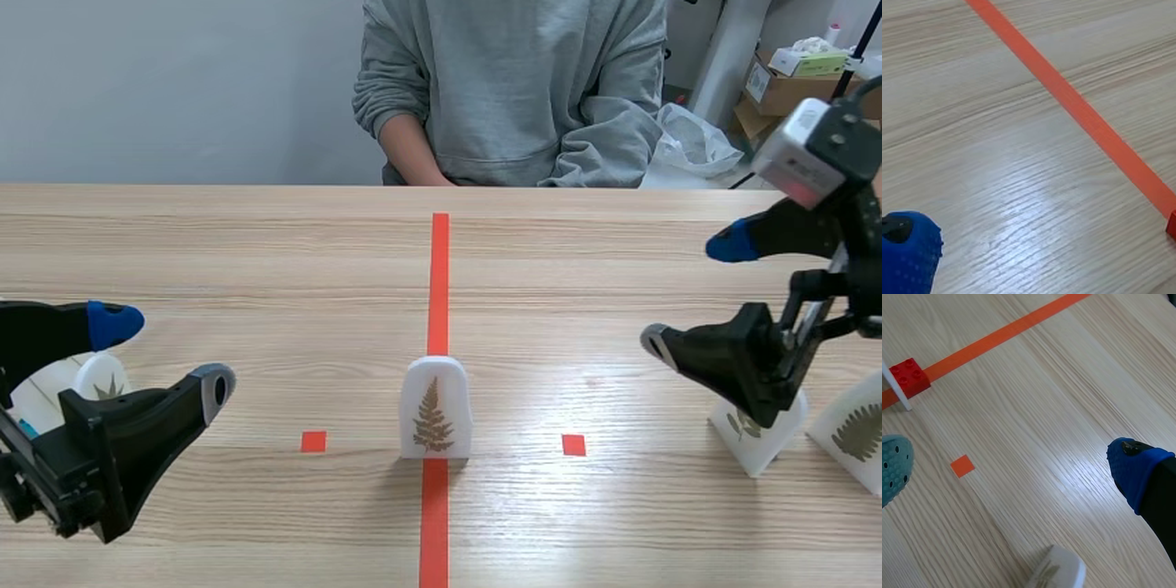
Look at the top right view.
Could you estimate how far the spot at pixel (1165, 167) is from the camera? -> It's roughly 13.8 inches from the lens.
Could you estimate how far the spot at pixel (1154, 191) is from the camera? -> It's roughly 13.2 inches from the lens.
Could you estimate how far the spot at pixel (1055, 216) is from the camera? -> It's roughly 12.4 inches from the lens.
Could you estimate how far the spot at pixel (1118, 195) is from the camera? -> It's roughly 13.0 inches from the lens.
